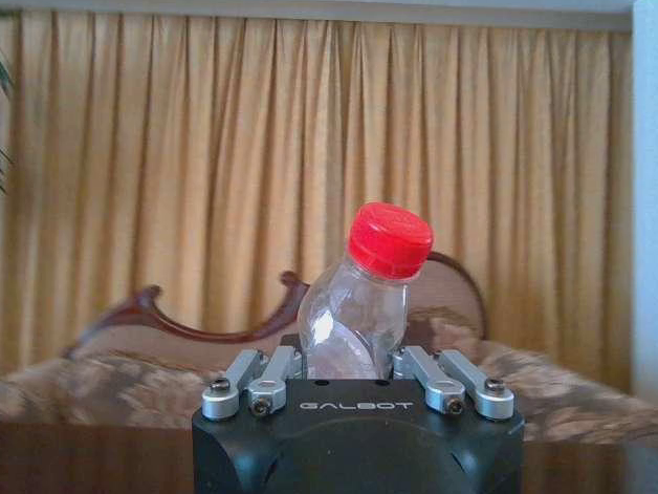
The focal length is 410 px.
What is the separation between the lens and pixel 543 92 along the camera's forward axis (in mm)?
2316

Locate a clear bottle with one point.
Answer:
(360, 299)

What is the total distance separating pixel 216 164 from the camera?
222.6cm

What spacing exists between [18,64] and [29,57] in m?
0.074

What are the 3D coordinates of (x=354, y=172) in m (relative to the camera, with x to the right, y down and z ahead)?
(0.141, -0.409, 2.264)

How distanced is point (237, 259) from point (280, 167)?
55.2cm

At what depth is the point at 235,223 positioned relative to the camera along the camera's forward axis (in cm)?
223.0

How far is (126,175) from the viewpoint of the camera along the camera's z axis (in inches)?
86.93

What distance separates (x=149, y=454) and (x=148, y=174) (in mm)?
2066

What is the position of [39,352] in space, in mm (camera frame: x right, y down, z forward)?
(-1530, 560, 2121)

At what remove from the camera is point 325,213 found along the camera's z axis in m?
2.192

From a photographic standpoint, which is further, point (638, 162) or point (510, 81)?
point (510, 81)

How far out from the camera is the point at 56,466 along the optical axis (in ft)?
1.284

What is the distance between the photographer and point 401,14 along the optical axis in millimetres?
2212

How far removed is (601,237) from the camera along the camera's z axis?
2.277 metres

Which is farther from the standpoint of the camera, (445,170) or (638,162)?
(445,170)

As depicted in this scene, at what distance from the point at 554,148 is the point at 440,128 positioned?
25.47 inches
